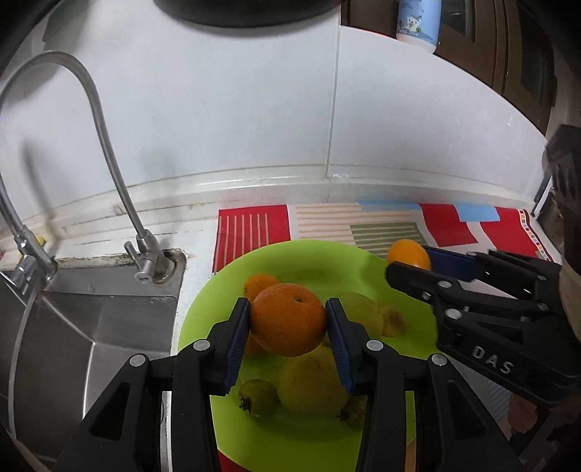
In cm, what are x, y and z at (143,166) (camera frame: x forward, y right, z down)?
(23.6, -19.0, -10.6)

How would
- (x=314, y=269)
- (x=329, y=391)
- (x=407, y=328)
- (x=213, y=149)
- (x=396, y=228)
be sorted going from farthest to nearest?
(x=396, y=228)
(x=213, y=149)
(x=314, y=269)
(x=407, y=328)
(x=329, y=391)

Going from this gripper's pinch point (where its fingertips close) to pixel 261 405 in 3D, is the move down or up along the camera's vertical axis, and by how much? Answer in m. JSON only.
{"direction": "down", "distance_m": 0.067}

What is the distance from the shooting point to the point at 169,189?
261 mm

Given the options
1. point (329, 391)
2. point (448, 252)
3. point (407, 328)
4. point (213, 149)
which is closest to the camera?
point (329, 391)

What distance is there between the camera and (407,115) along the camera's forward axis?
0.224 metres

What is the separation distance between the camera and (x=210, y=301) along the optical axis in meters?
0.180

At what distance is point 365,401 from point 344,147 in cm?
27.1

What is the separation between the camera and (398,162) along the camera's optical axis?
0.912 ft

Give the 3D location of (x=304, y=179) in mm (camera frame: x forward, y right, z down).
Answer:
(278, 22, -86)

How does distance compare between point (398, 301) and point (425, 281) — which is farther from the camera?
point (398, 301)

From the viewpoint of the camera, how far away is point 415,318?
17.0cm

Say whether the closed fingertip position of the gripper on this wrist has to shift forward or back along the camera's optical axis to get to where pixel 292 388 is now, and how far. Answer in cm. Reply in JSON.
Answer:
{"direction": "back", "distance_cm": 2.0}

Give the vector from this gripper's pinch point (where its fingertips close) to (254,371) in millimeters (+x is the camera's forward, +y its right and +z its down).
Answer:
(20, -25, 61)

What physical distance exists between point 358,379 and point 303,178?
25.2 centimetres

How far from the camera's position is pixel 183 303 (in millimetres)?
203

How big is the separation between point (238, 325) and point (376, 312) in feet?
0.336

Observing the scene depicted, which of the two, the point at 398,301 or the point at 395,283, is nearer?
the point at 395,283

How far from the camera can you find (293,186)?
0.277 meters

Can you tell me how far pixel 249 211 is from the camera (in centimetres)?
27.7

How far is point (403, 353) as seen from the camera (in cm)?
15.4

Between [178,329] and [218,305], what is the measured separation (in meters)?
0.052

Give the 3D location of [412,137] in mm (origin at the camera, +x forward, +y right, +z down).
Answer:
(249, 173, -152)

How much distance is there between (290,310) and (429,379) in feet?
0.222

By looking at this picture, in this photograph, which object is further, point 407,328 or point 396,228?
point 396,228

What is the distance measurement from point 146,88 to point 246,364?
298 millimetres

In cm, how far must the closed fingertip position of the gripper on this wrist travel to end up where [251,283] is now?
5.3
